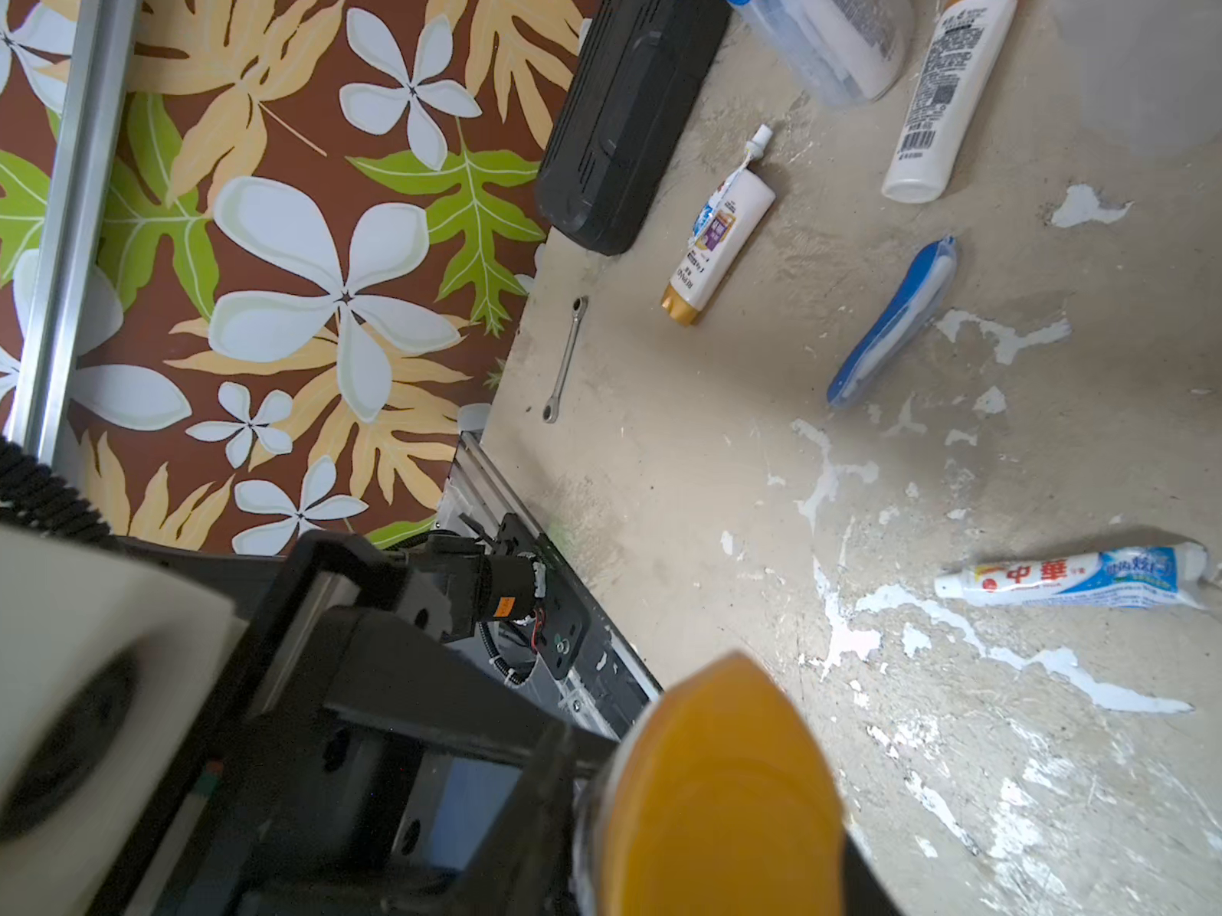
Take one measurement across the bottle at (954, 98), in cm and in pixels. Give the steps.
Actual span ~ 3.5 cm
Endpoints: (918, 84), (975, 106)
Apparent span = sqrt((975 - 918)**2 + (106 - 84)**2) = 61 px
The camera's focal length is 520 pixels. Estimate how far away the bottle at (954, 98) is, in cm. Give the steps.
Depth = focal length * actual span / apparent span = 520 * 3.5 / 61 = 29.8 cm
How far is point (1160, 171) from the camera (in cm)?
24.0
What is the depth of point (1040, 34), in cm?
28.6
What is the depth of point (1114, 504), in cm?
23.5
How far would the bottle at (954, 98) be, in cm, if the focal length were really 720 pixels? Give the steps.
Depth = focal length * actual span / apparent span = 720 * 3.5 / 61 = 41.3 cm
